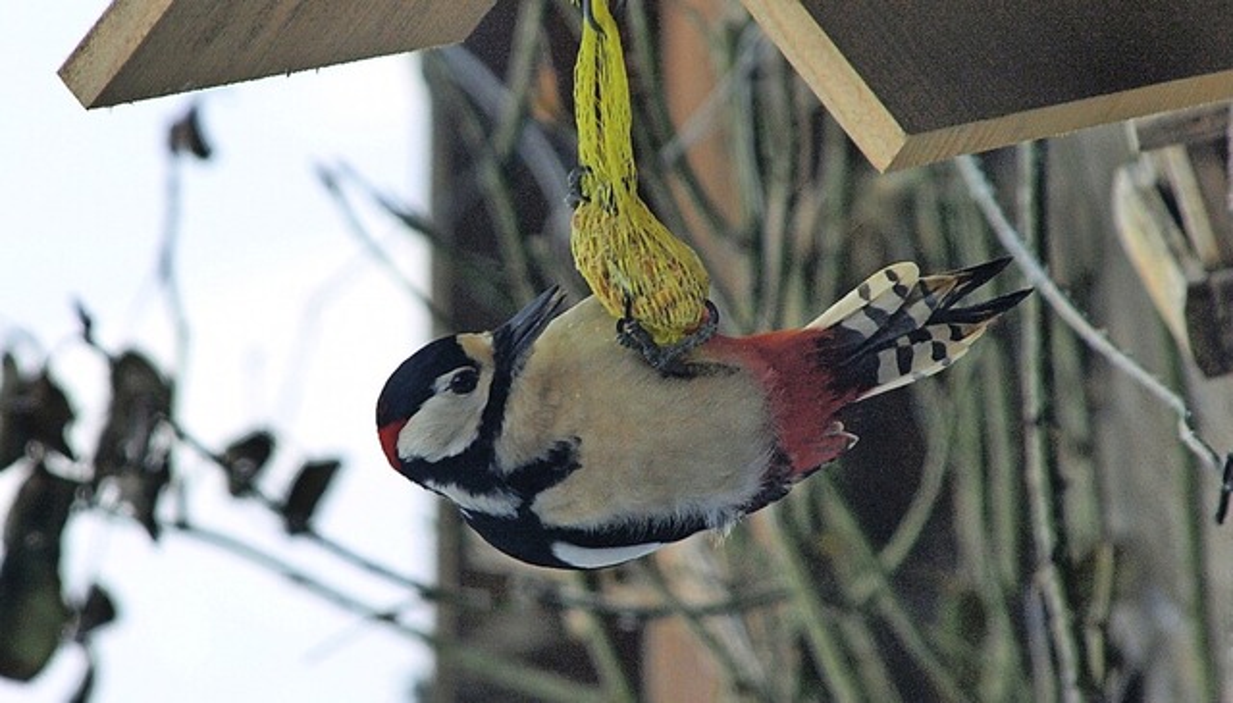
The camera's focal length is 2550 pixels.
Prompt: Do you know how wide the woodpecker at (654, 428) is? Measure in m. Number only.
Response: 0.081

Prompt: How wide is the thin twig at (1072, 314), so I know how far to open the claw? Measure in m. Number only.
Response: 0.005

